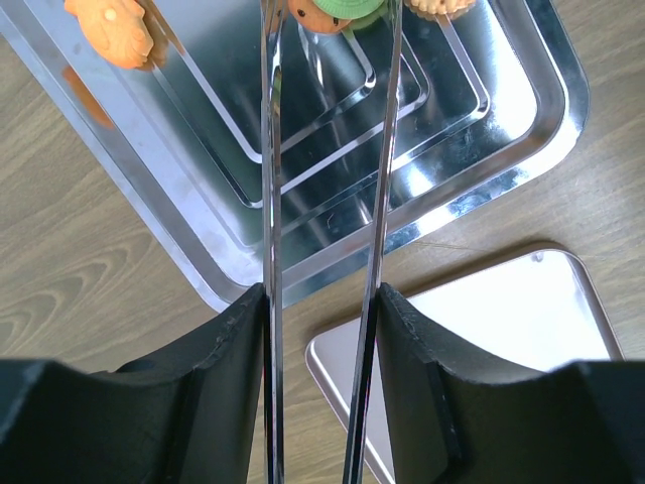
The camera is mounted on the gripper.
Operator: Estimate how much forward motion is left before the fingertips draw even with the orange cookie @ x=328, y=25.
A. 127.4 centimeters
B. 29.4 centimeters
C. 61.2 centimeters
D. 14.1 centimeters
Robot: D
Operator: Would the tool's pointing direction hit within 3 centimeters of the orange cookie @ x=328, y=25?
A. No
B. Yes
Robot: A
